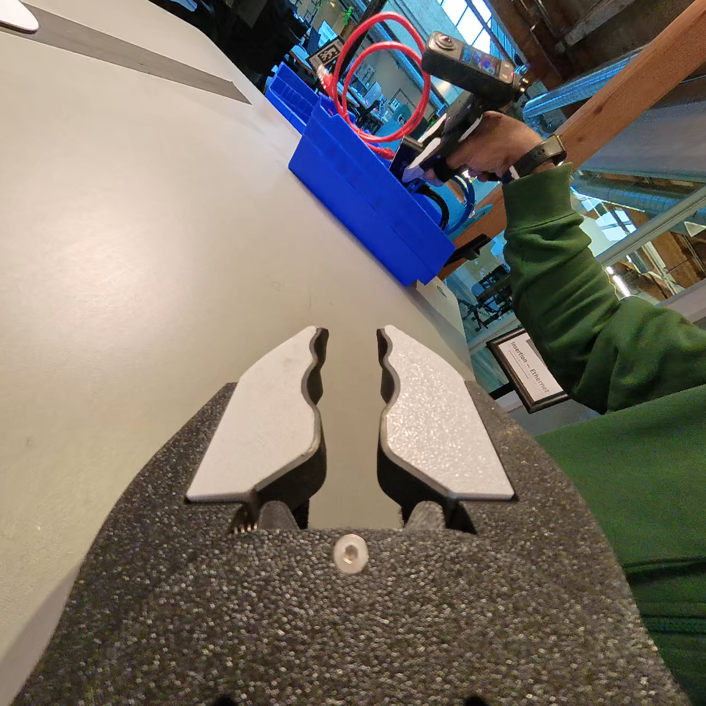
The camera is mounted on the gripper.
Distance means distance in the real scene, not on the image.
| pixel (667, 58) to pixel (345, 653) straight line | 213.2 cm |
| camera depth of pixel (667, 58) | 120.6 cm |
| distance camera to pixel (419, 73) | 464.0 cm |
